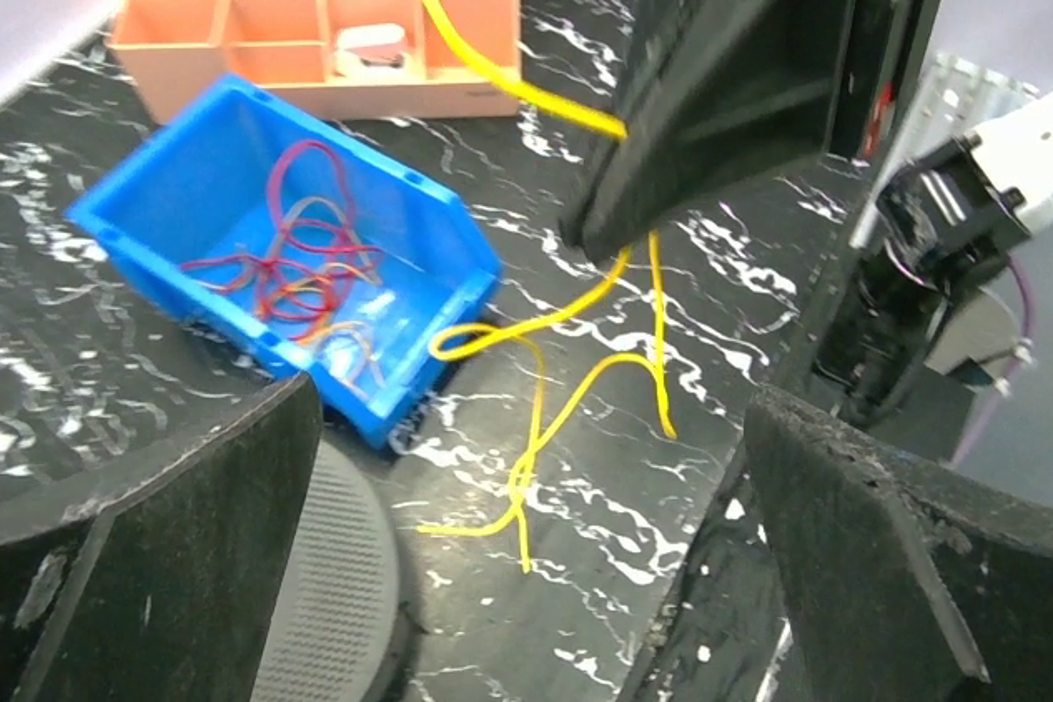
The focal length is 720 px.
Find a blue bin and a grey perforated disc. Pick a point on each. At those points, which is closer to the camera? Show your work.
Blue bin: at (175, 210), depth ~ 52.2 cm
Grey perforated disc: at (331, 651), depth ~ 38.3 cm
Compare the depths: 38.3 < 52.2
Answer: grey perforated disc
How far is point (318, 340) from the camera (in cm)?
53.3
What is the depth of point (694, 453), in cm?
51.0
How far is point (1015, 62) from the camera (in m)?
0.67
